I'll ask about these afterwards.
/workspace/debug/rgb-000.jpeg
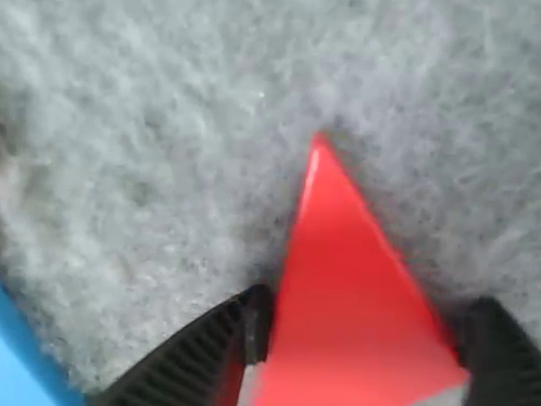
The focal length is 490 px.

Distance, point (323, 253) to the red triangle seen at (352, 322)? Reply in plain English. About 1.9 cm apart.
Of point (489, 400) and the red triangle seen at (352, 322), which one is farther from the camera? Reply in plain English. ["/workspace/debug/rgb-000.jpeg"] The farther one is the red triangle seen at (352, 322).
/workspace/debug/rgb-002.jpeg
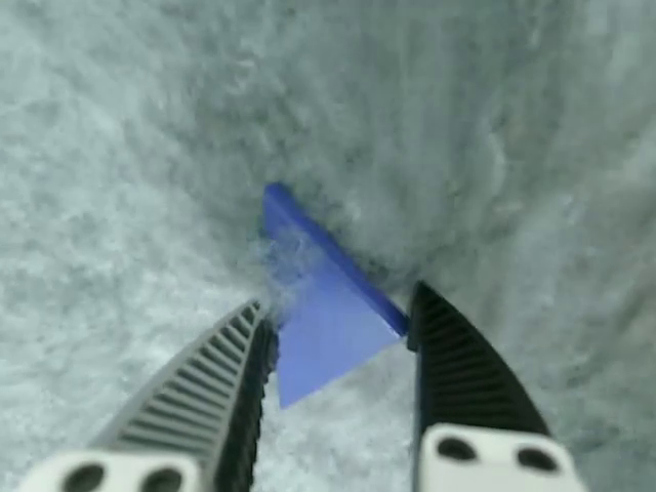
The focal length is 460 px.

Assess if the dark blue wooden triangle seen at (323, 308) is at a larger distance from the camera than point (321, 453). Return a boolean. false
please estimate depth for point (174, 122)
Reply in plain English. The depth is 9.5 cm.
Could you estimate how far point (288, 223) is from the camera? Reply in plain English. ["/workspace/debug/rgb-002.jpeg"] Approximately 10.3 cm.
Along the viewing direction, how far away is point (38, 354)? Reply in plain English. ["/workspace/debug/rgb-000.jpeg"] I'd estimate 11.9 cm.
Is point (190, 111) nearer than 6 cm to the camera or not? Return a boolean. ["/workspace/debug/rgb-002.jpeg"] false
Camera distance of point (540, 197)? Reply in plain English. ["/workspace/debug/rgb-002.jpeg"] The depth is 10.4 cm.
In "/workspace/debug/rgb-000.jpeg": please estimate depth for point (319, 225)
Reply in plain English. Approximately 9.8 cm.
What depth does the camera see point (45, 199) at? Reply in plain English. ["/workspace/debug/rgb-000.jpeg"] About 10.8 cm from the camera.
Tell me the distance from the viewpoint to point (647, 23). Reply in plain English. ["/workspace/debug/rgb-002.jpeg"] Maybe 8.9 cm.
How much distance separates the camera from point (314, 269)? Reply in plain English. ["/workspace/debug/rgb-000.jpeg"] Approximately 10.2 cm.
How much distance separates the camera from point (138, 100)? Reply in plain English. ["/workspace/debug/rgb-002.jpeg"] Approximately 9.3 cm.
